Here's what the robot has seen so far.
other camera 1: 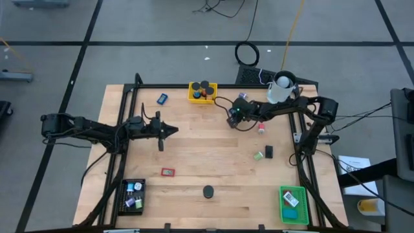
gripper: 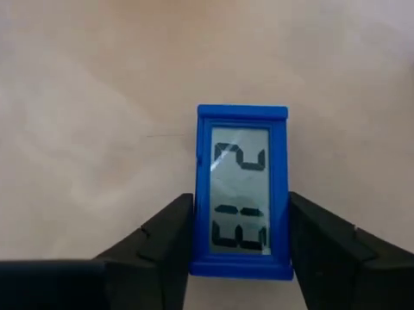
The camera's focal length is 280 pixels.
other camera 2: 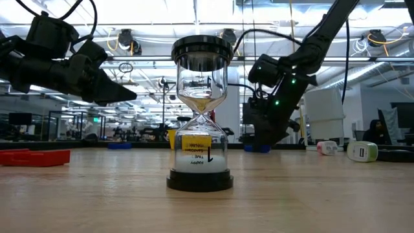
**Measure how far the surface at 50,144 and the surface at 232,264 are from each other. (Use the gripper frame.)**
9.5 cm.

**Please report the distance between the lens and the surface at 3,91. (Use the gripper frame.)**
13.2 cm.

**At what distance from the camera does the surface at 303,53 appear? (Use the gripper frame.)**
12.9 cm.

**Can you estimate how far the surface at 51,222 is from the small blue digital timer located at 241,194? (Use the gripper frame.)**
8.0 cm.

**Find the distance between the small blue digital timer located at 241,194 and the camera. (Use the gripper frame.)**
9.7 cm.

